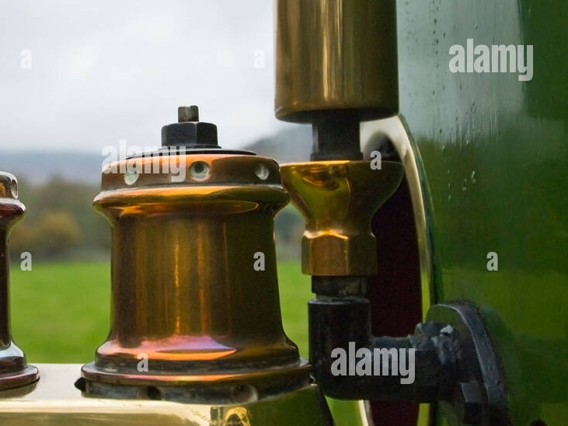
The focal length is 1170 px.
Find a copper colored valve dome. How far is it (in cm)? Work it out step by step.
Position in the image: (193, 274)
Endpoints: (190, 107), (196, 401)
Size in the image = sqrt((196 - 190)^2 + (401 - 107)^2) = 294 px
Real size: about 13.5 cm
Distance = focal length * real size / size in the image = 1170 * 13.5 / 294 = 53.7 cm
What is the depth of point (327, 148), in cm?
63.0
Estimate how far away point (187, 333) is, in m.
0.534
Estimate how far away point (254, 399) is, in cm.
52.6
